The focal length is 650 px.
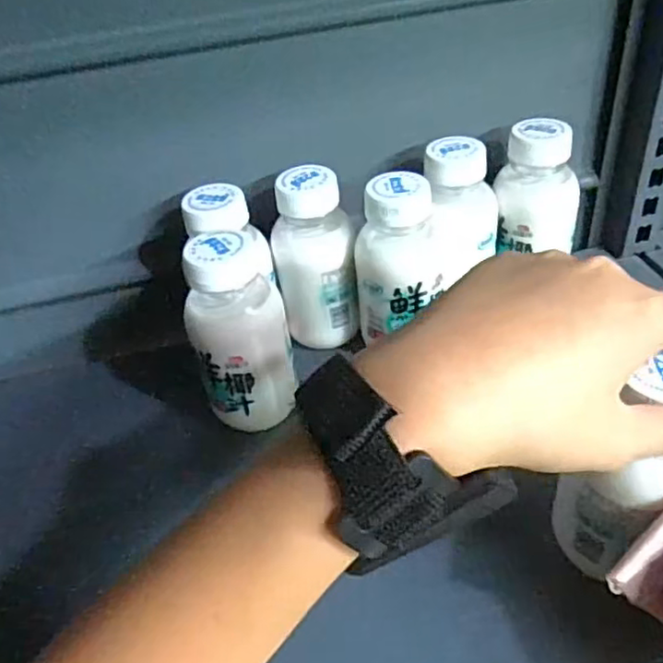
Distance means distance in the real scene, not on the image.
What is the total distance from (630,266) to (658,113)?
0.415 feet

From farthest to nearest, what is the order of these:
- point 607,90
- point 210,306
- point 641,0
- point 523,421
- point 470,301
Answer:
point 607,90 → point 641,0 → point 210,306 → point 470,301 → point 523,421

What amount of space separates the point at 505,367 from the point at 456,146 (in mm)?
263

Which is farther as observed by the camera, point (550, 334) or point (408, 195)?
point (408, 195)

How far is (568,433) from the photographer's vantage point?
0.208 m

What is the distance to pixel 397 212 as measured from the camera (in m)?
0.382

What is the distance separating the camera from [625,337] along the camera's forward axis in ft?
0.689

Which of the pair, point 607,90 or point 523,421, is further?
point 607,90

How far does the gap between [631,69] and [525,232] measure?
13.4 cm

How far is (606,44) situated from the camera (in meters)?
0.443

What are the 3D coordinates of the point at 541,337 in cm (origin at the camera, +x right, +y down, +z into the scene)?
(6.5, 0.2, 20.0)

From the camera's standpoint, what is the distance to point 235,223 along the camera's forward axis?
401 millimetres

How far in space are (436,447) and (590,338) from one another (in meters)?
0.061

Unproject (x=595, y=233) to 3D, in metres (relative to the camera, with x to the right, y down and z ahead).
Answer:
(0.218, -0.081, 0.532)

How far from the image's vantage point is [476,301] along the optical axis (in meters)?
0.216

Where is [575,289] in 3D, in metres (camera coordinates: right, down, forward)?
(0.081, -0.014, 0.215)

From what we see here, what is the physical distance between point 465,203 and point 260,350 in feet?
0.569

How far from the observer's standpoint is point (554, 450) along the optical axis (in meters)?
0.206

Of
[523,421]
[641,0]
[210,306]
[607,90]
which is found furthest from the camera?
[607,90]

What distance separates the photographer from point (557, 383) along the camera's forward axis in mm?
201

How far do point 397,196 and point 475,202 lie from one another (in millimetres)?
84

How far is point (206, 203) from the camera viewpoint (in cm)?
40.0

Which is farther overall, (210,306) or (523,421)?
(210,306)
